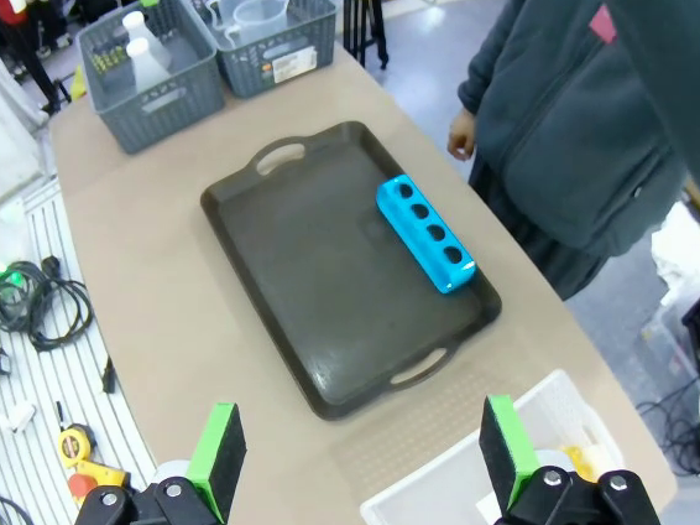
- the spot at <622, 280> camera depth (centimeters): 158.4
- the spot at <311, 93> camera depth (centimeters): 77.3
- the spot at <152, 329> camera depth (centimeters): 59.0
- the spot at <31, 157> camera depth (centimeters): 162.6
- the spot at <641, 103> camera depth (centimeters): 43.1
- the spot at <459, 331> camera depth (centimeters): 58.4
